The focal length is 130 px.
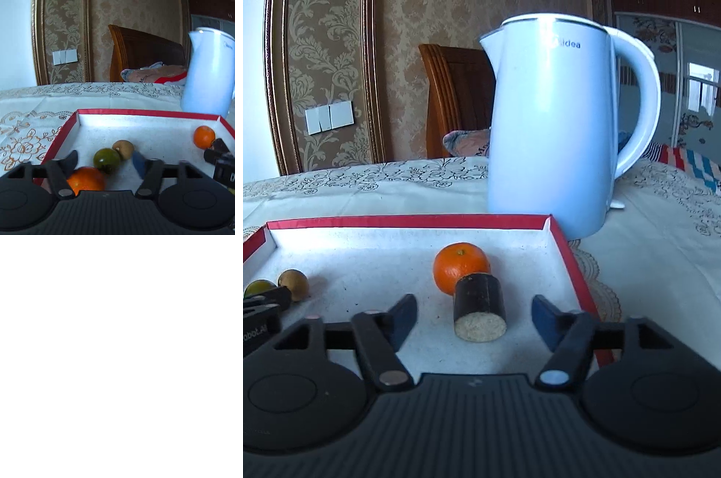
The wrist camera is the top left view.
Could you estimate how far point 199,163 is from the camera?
17.7 cm

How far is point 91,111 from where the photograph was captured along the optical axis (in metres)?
0.246

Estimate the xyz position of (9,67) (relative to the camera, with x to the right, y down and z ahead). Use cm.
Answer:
(-66.1, -31.8, 59.6)

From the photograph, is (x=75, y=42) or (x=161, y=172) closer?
(x=161, y=172)

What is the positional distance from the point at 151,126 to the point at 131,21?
1348mm

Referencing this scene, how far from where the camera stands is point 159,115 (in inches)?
9.90

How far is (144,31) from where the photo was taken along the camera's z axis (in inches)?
52.44

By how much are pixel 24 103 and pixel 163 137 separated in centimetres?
39.8

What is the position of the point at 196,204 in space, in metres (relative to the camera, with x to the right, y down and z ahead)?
(0.038, 0.040, 0.046)

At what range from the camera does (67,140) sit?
0.199 meters

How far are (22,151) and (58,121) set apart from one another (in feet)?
0.349

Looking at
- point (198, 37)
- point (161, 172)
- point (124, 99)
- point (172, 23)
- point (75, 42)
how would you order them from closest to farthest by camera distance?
1. point (161, 172)
2. point (198, 37)
3. point (124, 99)
4. point (75, 42)
5. point (172, 23)

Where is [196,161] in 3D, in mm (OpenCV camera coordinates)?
(127, 69, 181)

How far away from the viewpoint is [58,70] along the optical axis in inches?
31.39

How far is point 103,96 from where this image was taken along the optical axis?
0.397 m

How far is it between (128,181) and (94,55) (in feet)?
3.452

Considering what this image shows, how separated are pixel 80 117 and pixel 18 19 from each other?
82.1 cm

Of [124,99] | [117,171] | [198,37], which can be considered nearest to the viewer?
[117,171]

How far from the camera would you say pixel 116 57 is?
1.069m

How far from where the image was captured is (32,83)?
71.9 cm

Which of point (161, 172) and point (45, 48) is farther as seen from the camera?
point (45, 48)

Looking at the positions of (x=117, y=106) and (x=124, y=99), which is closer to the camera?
(x=117, y=106)

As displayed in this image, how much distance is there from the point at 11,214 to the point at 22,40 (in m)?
0.901
